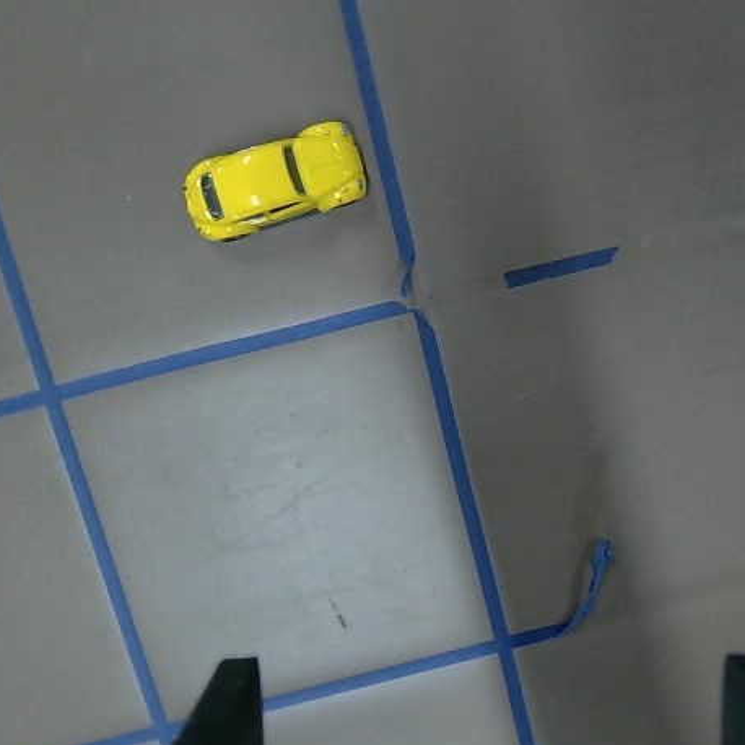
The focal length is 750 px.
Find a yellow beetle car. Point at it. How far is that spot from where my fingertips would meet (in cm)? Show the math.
Where the fingertips would meet: pixel (495, 663), depth ~ 16.0 cm
Yellow beetle car: pixel (264, 186), depth ~ 42.4 cm
Ahead = object depth - fingertip depth = 42.4 - 16.0 = 26.4 cm
Right of the fingertips ~ -11.1 cm
Down from the fingertips ~ -17.3 cm
Straight-line distance = sqrt(ahead**2 + right**2 + down**2) = sqrt(26.4**2 + (-11.1)**2 + (-17.3)**2) = 33.5 cm
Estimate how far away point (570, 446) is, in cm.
49.3
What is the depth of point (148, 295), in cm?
46.7
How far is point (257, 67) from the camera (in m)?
0.45
